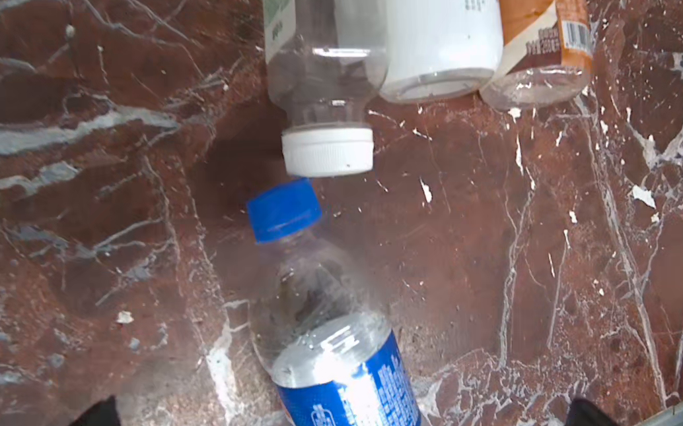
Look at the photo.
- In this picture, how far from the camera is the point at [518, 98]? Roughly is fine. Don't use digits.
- twenty-five centimetres
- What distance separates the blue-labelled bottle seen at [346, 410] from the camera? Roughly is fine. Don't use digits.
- eighteen centimetres
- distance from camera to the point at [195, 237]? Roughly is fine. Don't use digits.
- twenty-one centimetres
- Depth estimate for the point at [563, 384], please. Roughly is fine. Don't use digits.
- thirty centimetres
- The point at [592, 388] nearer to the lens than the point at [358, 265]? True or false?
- false
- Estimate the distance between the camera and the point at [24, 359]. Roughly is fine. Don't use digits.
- nineteen centimetres
